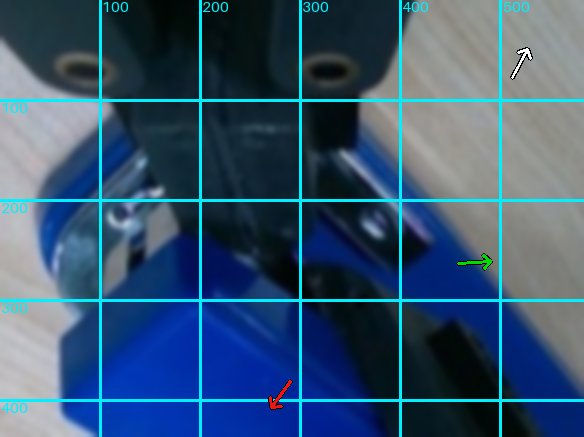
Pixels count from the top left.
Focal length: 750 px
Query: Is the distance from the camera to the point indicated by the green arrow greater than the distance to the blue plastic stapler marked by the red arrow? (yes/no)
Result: Yes.
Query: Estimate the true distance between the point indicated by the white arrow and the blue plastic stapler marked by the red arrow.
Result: It comes to 7.7 centimeters.
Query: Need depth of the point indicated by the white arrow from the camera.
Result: 12.7 centimeters, roughly.
